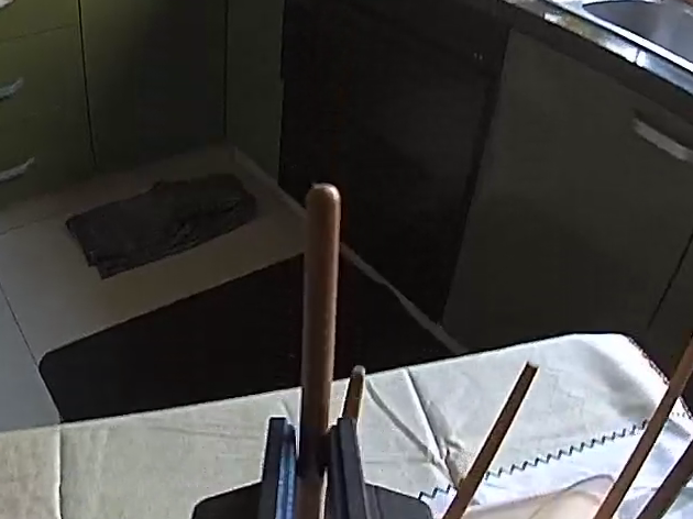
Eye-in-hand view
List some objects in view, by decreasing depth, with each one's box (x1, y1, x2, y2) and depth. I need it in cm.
- black floor mat: [66, 173, 257, 278]; 173.9 cm
- black floor mat: [40, 257, 450, 422]; 145.4 cm

